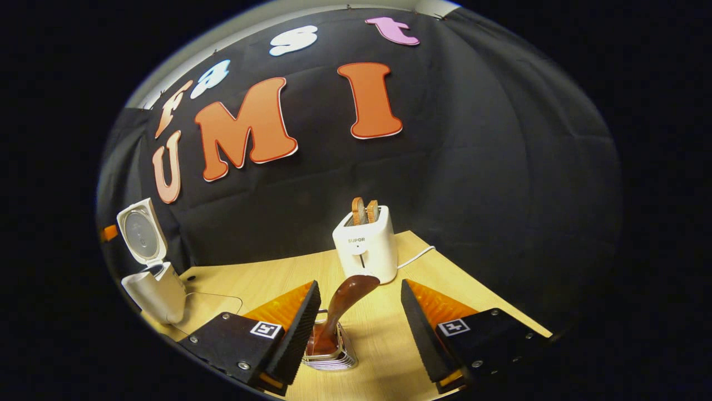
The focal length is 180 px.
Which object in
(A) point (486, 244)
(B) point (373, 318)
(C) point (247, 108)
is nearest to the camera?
(B) point (373, 318)

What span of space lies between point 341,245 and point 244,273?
1.450 feet

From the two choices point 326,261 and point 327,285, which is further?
point 326,261

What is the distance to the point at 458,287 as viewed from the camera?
28.7cm

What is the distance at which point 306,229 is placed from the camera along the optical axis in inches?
21.73

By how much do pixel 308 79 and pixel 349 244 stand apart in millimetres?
528

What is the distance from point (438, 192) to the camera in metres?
0.529

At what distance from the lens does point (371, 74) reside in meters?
0.398

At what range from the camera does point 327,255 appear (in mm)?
570

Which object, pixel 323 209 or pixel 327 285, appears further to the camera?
pixel 323 209

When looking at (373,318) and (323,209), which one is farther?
(323,209)

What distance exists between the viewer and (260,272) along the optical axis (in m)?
0.507

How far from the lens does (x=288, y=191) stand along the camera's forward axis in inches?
19.50

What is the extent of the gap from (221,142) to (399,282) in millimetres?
668

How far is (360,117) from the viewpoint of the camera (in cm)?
44.5

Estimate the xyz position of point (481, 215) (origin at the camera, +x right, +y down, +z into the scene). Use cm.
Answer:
(40.3, 4.3, 47.6)

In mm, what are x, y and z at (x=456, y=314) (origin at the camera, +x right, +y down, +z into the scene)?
(60, 76, 75)

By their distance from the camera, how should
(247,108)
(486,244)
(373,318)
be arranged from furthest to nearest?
(486,244) > (247,108) > (373,318)

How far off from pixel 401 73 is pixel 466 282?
26.46 inches

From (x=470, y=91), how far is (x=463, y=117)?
0.393 feet

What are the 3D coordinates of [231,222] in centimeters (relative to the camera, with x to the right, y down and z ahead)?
(-42.8, 7.1, 49.4)

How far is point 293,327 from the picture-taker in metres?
0.072

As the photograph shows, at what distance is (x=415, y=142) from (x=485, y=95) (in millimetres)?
328
